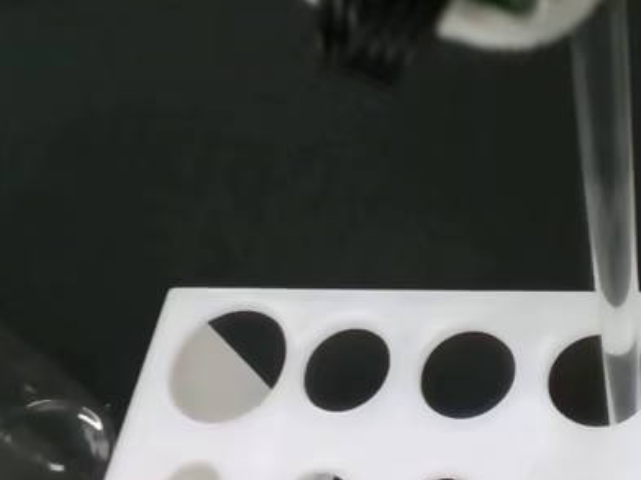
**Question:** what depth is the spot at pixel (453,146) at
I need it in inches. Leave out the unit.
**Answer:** 14.7

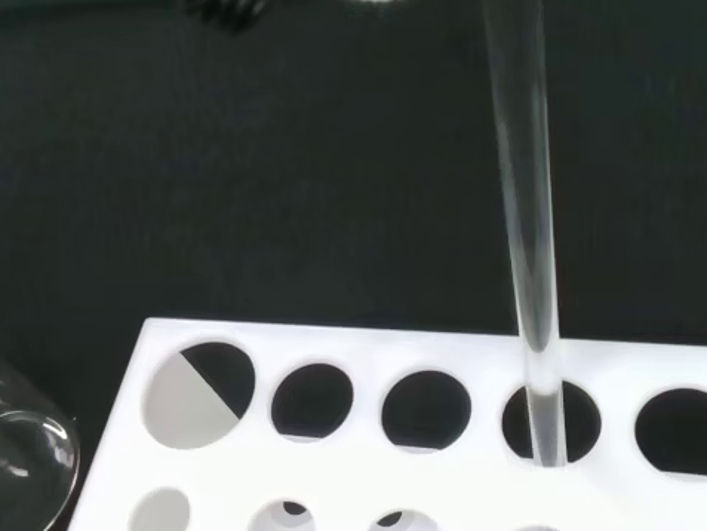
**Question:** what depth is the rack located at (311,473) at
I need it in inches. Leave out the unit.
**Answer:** 8.3

